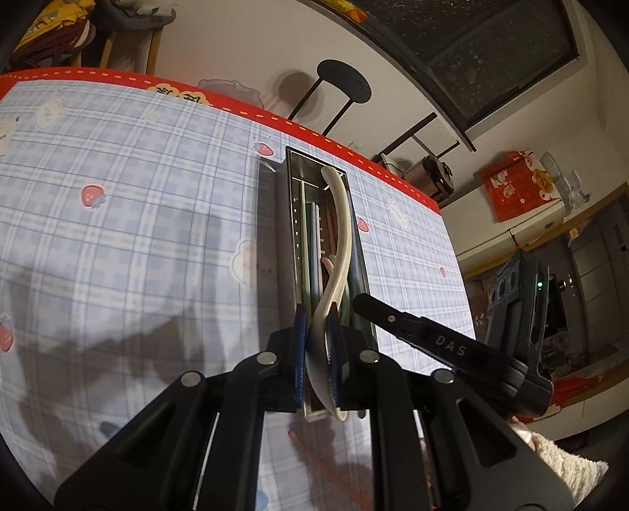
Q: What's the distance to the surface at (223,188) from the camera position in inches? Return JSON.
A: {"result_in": 9.6}
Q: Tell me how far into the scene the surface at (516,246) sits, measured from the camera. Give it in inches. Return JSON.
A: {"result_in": 58.8}
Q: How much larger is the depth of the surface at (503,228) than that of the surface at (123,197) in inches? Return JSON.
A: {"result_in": 47.0}
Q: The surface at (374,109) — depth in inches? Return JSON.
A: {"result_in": 43.6}
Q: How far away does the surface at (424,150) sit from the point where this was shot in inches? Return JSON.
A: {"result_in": 55.3}
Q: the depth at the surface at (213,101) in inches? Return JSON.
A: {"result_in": 11.3}
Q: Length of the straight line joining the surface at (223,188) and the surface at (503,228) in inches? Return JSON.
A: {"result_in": 72.8}
